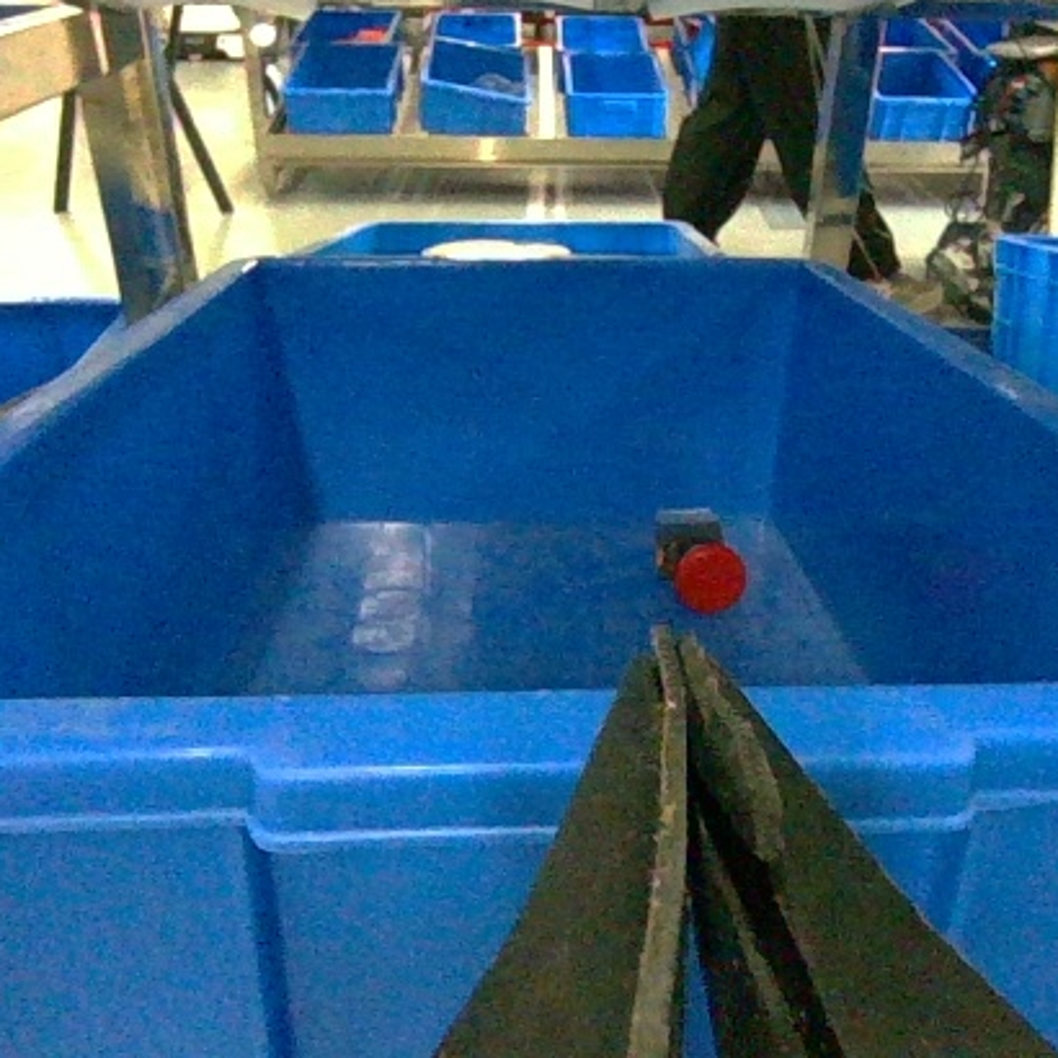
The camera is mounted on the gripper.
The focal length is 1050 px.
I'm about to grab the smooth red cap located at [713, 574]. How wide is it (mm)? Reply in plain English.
I'd estimate 38mm.
